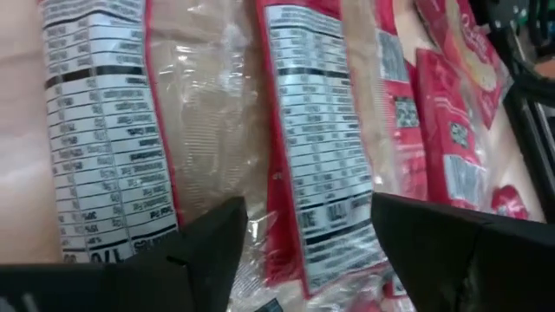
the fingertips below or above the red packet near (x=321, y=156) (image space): below
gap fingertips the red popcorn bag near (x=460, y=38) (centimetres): 27.1
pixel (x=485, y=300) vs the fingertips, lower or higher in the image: lower
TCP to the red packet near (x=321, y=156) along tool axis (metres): 0.013
